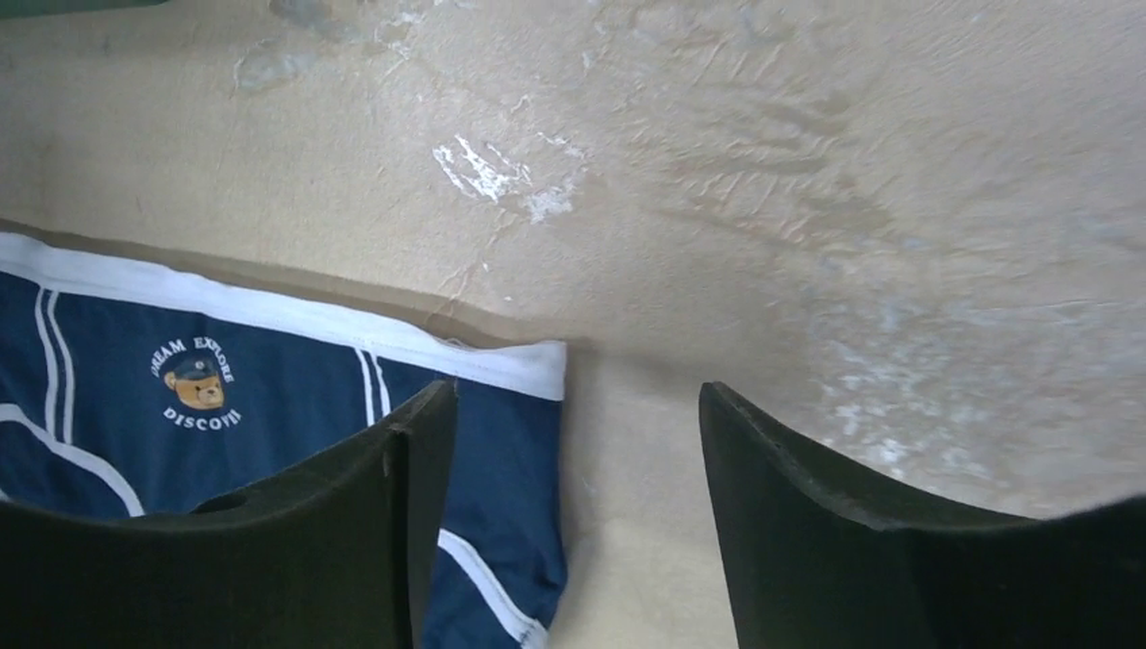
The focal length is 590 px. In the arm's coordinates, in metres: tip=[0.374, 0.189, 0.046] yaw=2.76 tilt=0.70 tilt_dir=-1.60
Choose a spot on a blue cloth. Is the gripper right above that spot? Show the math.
Blue cloth: at (169, 402)
Spot straight below the gripper: (609, 359)
Gap right in the picture: about -0.171 m
Gap up in the picture: about -0.028 m
Picture right, in the arm's axes = (cos(yaw), sin(yaw)) = (cos(2.76), sin(2.76)) = (-0.928, 0.372)
Picture up, in the arm's axes = (-sin(yaw), cos(yaw)) = (-0.372, -0.928)
Move = gap right * picture right + gap up * picture up = -0.171 * (-0.928, 0.372) + (-0.028) * (-0.372, -0.928) = (0.169, -0.038) m
Target = tip + move = (0.374, 0.189) + (0.169, -0.038) = (0.543, 0.151) m
Distance to move = sqrt(0.169^2 + (-0.038)^2) = 0.173 m
Lined up (within 0.02 m)? 0.173 >= 0.02, so no
